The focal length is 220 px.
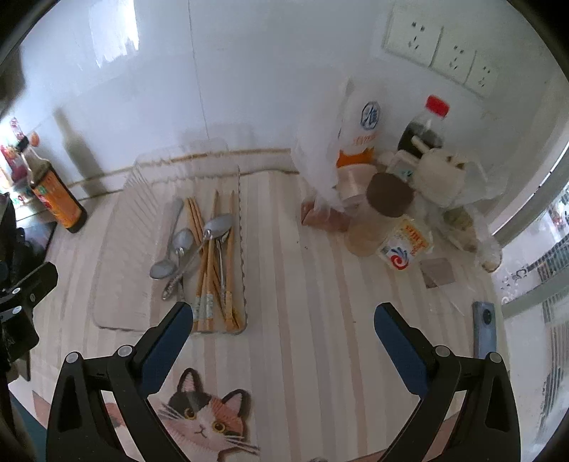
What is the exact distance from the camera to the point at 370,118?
249 mm

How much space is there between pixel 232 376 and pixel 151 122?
0.387 m

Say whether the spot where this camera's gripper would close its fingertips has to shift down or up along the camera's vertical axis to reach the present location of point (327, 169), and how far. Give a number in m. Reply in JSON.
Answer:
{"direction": "up", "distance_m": 0.125}

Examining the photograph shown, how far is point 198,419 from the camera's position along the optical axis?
0.184 m

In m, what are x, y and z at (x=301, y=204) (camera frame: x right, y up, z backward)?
(0.027, 0.059, -0.348)

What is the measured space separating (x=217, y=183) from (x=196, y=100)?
152 millimetres

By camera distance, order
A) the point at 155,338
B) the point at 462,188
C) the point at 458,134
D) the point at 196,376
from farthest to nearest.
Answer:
the point at 458,134 > the point at 196,376 > the point at 462,188 > the point at 155,338

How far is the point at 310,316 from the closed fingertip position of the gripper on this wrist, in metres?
0.149

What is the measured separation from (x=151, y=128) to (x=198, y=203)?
159 millimetres

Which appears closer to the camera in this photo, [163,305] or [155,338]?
[155,338]

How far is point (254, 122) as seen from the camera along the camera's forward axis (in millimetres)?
308

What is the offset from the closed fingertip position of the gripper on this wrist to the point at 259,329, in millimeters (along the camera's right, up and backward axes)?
(-32, -71, -122)

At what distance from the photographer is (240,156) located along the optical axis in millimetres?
356

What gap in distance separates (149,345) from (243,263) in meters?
0.227

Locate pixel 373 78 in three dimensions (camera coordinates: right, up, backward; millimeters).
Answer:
(133, 241, -241)

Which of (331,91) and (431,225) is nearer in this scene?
(331,91)

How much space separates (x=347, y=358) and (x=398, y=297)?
0.114 metres

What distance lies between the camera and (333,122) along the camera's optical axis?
24.2 centimetres

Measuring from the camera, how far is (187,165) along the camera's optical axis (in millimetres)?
353

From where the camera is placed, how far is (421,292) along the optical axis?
0.930 ft

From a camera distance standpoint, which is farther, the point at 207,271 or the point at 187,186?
the point at 187,186

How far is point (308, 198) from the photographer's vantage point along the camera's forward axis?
34.9 centimetres

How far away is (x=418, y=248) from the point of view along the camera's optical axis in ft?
0.828

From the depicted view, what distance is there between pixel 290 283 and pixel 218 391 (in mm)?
168

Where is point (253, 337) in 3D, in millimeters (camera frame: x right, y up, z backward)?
(-37, -116, -245)

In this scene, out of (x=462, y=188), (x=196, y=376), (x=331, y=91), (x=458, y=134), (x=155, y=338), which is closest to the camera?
(x=155, y=338)

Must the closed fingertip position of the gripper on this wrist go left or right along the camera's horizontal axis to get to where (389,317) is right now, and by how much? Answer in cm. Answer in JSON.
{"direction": "right", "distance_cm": 4.9}
